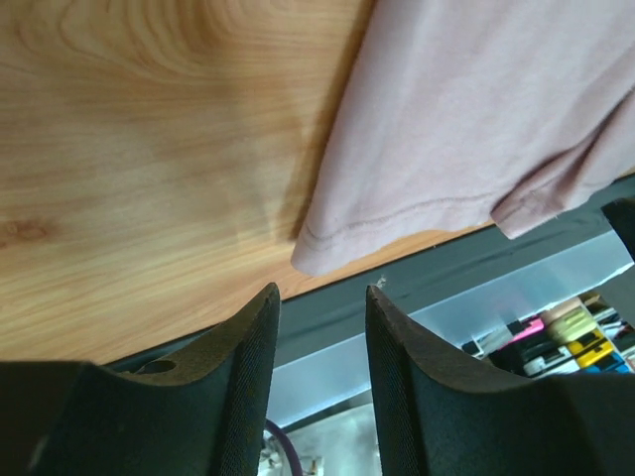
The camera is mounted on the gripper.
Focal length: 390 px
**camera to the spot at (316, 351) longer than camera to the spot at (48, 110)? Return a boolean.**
true

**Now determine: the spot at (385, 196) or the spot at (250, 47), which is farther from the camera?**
the spot at (385, 196)

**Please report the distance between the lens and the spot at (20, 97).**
78 millimetres

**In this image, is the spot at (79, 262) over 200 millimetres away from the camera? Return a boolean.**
false

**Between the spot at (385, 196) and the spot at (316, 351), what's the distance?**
202 millimetres

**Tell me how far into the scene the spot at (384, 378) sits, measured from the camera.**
98 millimetres

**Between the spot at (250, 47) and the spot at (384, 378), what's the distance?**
86 millimetres

